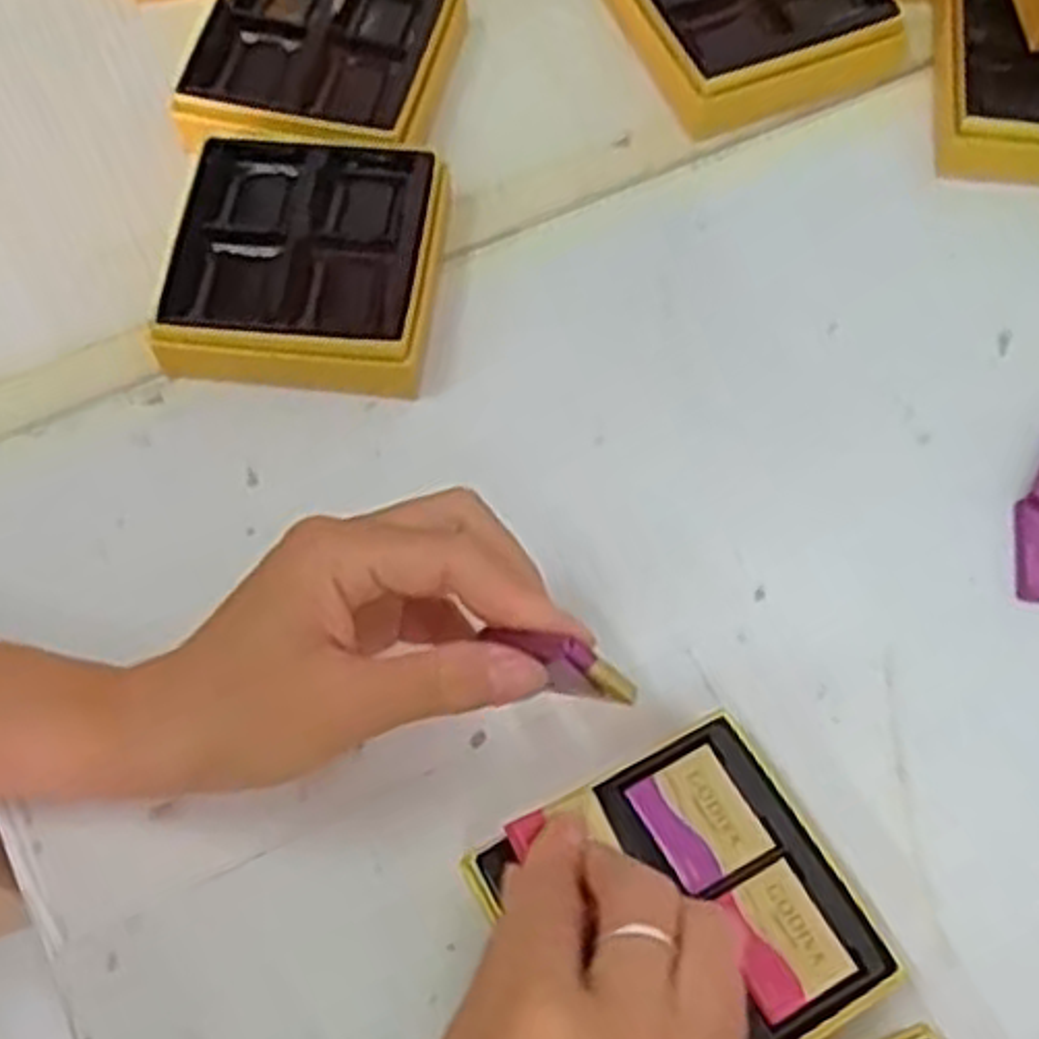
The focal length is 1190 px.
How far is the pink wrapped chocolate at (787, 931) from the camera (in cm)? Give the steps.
Edges: (739, 883), (816, 998)
Physical span ≈ 4.1 cm
Apparent span = √((816 − 739)² + (998 − 883)²) = 138 px
Distance from the camera = focal length × physical span / apparent span = 1190 × 4.1 / 138 = 35.4 cm
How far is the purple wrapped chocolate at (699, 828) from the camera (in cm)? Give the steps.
Edges: (662, 769), (731, 875)
Physical span ≈ 3.9 cm
Apparent span = √((731 − 662)² + (875 − 769)²) = 126 px
Distance from the camera = focal length × physical span / apparent span = 1190 × 3.9 / 126 = 36.8 cm
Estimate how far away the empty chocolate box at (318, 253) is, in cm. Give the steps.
Edges: (167, 266), (440, 266)
Physical span ≈ 10.5 cm
Apparent span = 440 − 167 = 273 px
Distance from the camera = focal length × physical span / apparent span = 1190 × 10.5 / 273 = 45.8 cm
